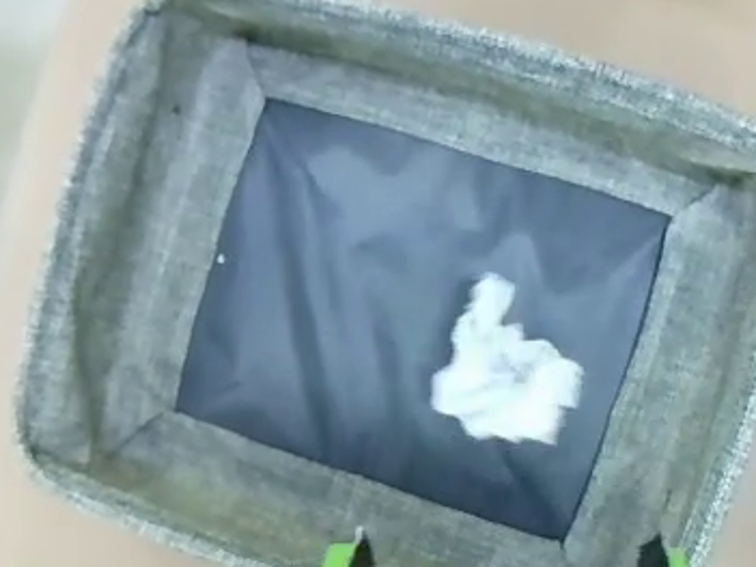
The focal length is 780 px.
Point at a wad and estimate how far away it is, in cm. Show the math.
Position in the image: (509, 363)
Endpoints: (451, 340), (578, 399)
Span in the image = sqrt((578 - 451)^2 + (399 - 340)^2) = 140 px
Physical span: about 6.4 cm
Depth = focal length * physical span / span in the image = 780 * 6.4 / 140 = 35.7 cm
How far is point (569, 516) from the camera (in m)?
0.360
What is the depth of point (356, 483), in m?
0.367
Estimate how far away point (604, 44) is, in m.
0.349
